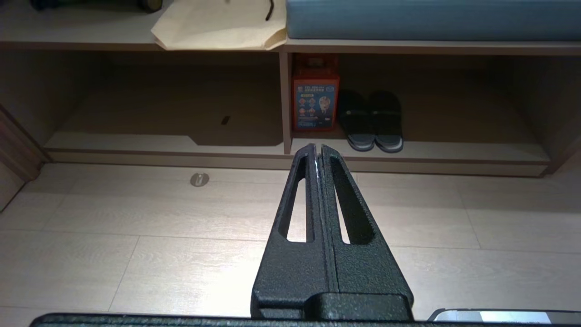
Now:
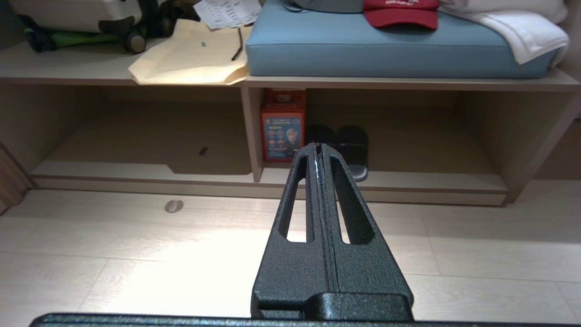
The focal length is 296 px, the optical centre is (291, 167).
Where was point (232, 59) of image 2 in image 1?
[266, 19]
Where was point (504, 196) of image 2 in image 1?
[544, 167]
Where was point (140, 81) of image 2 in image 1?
[166, 47]
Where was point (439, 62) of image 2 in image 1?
[506, 23]
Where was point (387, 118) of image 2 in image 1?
[418, 83]
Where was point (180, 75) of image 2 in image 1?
[211, 38]
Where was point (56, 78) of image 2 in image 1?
[68, 42]
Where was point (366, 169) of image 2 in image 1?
[401, 139]
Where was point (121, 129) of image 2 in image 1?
[134, 97]
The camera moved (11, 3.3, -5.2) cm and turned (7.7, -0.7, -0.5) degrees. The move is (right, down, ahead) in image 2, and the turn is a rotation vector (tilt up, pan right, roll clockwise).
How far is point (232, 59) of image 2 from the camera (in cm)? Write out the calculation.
Same point in image 1: (266, 19)
Lens distortion: small
With the camera's turn undone = (266, 19) rotated by (-7.7, 0.7, 0.5) degrees = (272, 66)
Shift in x = 272 - 232 = 40 px
Pixels from centre = 272 - 291 = -19 px
Depth = (focal length · move right - pixels from centre · move ahead) / shift = (296 · 11 - (-19) · (-5.2)) / 40 = (3256 - 98.8) / 40 = 3157.2 / 40 = 78.9 cm
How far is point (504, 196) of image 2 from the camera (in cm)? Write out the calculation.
Same point in image 1: (544, 167)
Lens distortion: small
With the camera's turn undone = (544, 167) rotated by (-7.7, 0.7, 0.5) degrees = (553, 210)
Shift in x = 553 - 504 = 49 px
Pixels from centre = 553 - 291 = 262 px
Depth = (focal length · move right - pixels from centre · move ahead) / shift = (296 · 11 - 262 · (-5.2)) / 49 = (3256 - (-1362.4)) / 49 = 4618.4 / 49 = 94.3 cm
